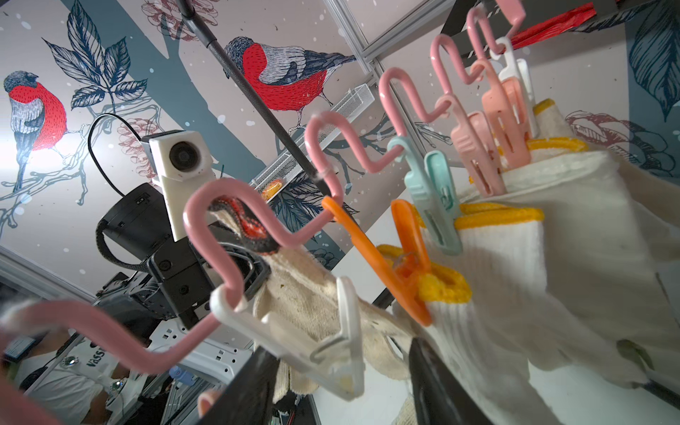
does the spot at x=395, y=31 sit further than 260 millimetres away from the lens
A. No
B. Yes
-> B. Yes
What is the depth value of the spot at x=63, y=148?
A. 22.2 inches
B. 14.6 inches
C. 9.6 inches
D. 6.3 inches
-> A. 22.2 inches
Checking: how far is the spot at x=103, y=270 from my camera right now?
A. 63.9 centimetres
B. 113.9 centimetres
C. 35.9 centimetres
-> A. 63.9 centimetres
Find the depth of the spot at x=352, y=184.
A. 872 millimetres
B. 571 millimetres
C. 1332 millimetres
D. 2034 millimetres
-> A. 872 millimetres
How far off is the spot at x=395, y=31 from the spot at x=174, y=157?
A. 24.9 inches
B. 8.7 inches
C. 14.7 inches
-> A. 24.9 inches
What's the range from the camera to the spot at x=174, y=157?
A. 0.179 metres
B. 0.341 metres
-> A. 0.179 metres
